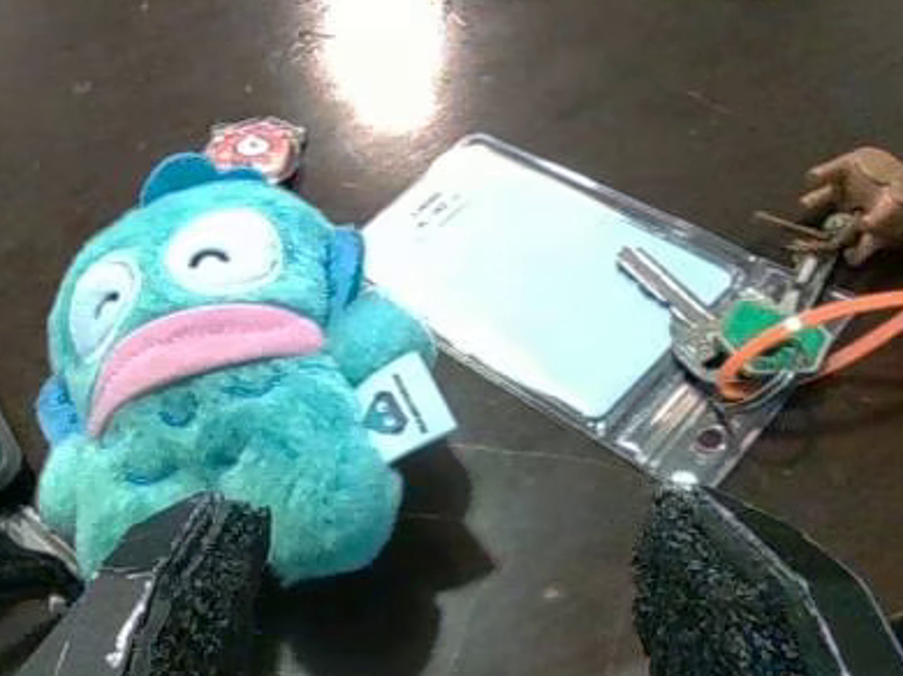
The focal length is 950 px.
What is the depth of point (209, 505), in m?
0.103
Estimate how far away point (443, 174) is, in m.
0.257
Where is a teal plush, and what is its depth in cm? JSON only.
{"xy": [221, 378], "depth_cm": 17.5}
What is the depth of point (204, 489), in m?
0.172
